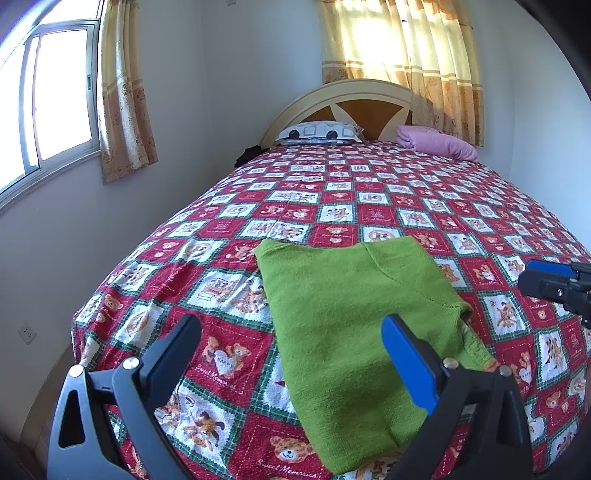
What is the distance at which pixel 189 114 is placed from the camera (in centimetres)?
150.2

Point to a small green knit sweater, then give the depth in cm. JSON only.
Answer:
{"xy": [351, 325], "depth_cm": 20.2}

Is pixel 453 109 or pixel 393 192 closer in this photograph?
pixel 393 192

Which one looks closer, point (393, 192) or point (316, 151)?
point (393, 192)

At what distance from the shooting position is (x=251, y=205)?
581mm

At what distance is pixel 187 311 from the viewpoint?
0.909 feet

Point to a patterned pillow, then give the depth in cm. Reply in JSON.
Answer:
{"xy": [320, 134], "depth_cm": 141.7}

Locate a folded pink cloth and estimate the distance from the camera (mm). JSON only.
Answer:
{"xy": [436, 142], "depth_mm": 1109}

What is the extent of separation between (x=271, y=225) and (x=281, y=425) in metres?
0.382

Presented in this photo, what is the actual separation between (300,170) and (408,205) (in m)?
0.481

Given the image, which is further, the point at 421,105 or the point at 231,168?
the point at 231,168

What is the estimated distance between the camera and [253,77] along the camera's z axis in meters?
1.582

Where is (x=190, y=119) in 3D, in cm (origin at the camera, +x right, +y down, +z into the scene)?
(-82.0, -110.3, 151.9)

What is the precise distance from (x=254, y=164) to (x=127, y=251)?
0.921 m

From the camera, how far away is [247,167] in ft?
3.537

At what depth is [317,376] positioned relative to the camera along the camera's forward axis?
15.9 cm

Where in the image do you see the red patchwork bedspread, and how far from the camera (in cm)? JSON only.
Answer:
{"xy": [332, 192], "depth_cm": 61.5}

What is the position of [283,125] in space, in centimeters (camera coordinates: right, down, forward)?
(-4.0, -109.3, 174.4)

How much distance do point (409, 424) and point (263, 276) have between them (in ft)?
0.782

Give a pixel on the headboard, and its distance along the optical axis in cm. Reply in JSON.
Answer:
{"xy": [344, 100], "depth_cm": 151.0}

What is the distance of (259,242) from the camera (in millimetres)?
422

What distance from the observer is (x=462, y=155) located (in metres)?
1.077
